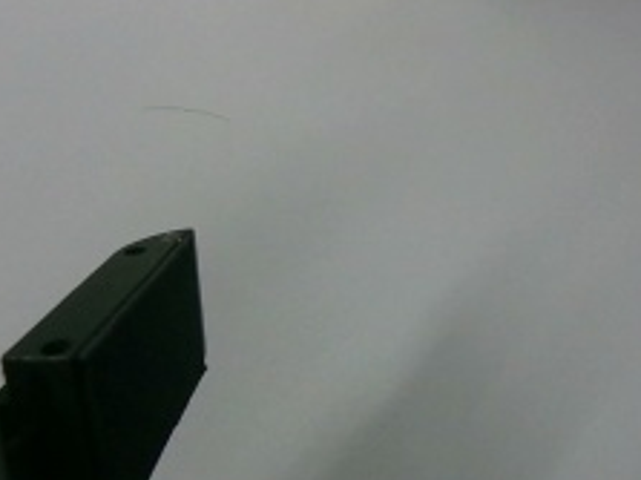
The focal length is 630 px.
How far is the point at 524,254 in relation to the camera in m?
0.18

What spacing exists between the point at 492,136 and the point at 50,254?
0.468 feet

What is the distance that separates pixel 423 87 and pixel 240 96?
6.5cm

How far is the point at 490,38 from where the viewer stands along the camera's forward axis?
0.23m

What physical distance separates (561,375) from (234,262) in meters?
0.10

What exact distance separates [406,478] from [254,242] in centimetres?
7.9

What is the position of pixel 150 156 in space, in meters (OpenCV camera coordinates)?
(-0.055, -0.027, 0.209)

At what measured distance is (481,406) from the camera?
0.514 ft

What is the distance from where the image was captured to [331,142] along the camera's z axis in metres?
0.21

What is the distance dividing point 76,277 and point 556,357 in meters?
0.14

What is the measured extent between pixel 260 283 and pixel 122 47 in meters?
0.12

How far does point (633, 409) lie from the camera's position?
0.502ft

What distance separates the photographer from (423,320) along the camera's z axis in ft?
0.56

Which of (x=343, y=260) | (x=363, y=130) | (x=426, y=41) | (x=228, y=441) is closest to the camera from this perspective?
(x=228, y=441)

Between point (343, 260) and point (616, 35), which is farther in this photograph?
point (616, 35)

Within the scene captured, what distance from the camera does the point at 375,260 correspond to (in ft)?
0.60

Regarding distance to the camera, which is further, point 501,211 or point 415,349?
point 501,211

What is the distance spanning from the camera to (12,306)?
0.18 metres

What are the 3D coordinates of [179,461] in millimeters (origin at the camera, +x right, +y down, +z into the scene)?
(-34, 53, 156)

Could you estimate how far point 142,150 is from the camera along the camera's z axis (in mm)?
211

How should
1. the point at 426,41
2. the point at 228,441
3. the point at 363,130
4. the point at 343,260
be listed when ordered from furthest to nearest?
the point at 426,41 → the point at 363,130 → the point at 343,260 → the point at 228,441

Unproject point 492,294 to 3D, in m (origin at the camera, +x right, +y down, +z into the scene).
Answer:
(0.049, 0.015, 0.173)

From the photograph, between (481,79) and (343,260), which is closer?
(343,260)
